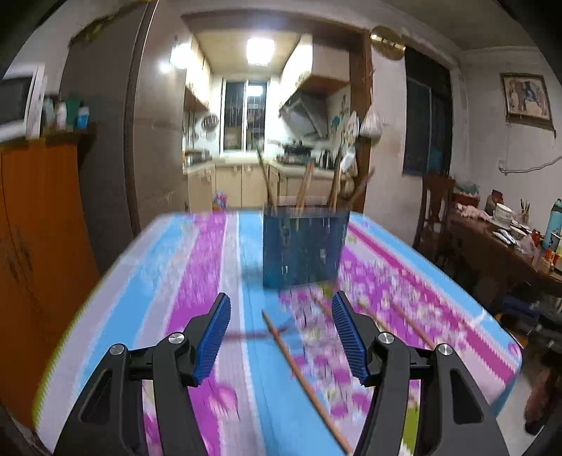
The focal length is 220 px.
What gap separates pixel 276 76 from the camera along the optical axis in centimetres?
289.0

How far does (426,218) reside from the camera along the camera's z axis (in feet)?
5.659

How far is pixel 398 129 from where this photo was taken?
1.395m

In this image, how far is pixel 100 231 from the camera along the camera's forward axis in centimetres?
73.5

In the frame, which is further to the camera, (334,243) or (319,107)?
(319,107)

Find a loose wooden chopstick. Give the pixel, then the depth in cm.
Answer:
(300, 377), 21.0 cm

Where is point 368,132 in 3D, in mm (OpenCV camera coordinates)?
(637, -767, 1322)

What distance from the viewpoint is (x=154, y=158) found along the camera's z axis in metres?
0.819

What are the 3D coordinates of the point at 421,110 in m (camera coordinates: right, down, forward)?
(1.305, -1.188, 1.409)

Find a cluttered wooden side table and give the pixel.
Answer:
(505, 248)

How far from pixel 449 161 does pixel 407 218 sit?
935mm

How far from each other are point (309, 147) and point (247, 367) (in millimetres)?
2343

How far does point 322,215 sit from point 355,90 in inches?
66.72

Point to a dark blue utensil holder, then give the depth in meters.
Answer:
(304,246), 0.337 meters

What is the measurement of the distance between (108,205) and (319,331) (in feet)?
3.081

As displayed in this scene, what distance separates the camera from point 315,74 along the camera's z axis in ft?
4.571

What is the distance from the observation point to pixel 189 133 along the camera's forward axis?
2.939 m

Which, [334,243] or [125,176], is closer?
[334,243]

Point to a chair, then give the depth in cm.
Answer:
(436, 210), 166.5 cm

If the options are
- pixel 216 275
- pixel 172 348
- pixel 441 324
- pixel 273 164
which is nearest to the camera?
pixel 172 348

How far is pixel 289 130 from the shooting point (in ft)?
10.353
